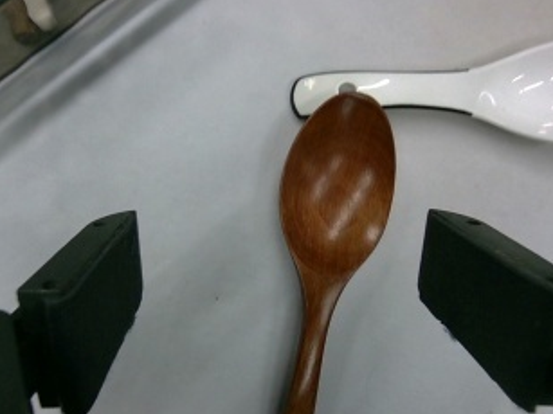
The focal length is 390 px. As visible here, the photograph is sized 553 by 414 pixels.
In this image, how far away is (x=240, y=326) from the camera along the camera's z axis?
0.14 meters

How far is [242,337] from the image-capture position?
0.463 ft

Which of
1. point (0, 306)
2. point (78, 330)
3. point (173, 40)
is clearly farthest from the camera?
point (173, 40)

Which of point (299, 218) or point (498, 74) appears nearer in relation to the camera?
point (299, 218)

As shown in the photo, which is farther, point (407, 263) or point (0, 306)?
point (407, 263)

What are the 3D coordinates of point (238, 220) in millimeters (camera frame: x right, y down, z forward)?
(-14, 5, 146)

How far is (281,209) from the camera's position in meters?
0.14

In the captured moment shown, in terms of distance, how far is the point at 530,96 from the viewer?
162 mm

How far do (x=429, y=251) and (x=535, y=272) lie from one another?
0.03m

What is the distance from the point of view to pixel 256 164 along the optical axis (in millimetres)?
150

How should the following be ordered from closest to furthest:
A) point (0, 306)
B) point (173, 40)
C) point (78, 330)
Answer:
point (78, 330)
point (0, 306)
point (173, 40)

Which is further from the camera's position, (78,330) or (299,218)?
(299,218)

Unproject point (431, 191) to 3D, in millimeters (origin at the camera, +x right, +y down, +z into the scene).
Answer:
(62, -6, 160)

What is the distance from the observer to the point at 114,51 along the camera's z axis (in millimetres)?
146

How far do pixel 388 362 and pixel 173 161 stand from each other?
0.11 meters

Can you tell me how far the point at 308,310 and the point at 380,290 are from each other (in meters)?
0.03

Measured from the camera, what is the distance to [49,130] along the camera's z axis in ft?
0.45

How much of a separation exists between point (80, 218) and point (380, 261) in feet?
0.37

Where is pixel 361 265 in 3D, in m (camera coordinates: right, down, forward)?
(0.032, 0.022, 0.152)

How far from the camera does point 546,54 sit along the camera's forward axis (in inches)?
6.49

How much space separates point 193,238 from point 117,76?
0.07 metres

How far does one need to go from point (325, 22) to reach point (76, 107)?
104 mm

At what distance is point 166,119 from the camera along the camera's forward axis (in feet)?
0.48
